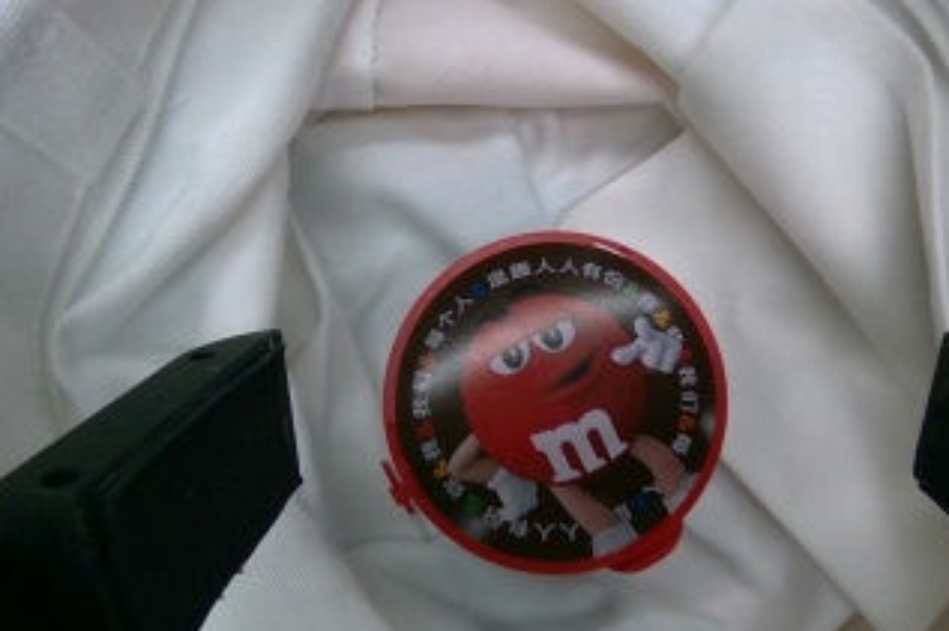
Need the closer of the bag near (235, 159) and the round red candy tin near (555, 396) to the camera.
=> The round red candy tin.
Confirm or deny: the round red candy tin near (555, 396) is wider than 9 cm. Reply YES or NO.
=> NO.
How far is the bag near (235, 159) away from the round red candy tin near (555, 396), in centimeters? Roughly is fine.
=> Around 10 cm.
